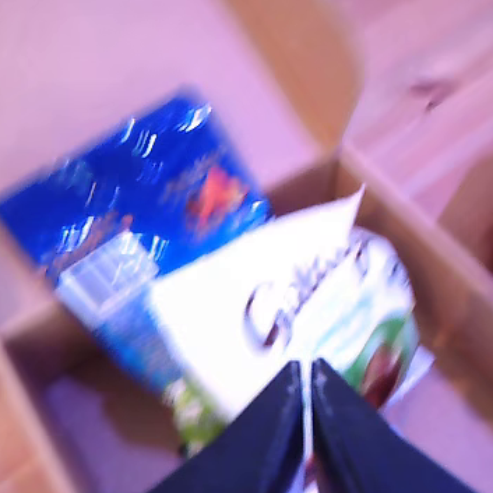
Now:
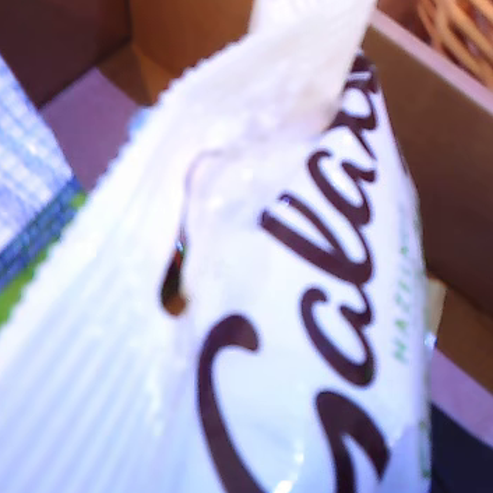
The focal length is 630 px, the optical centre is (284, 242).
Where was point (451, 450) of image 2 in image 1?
on the gripper
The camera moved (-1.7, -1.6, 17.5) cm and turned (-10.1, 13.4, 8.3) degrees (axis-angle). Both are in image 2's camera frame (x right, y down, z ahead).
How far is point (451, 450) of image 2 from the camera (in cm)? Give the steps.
Same point in image 1: it moves with the camera, so can't triangulate
Depth by eye ≈ 9.1 cm
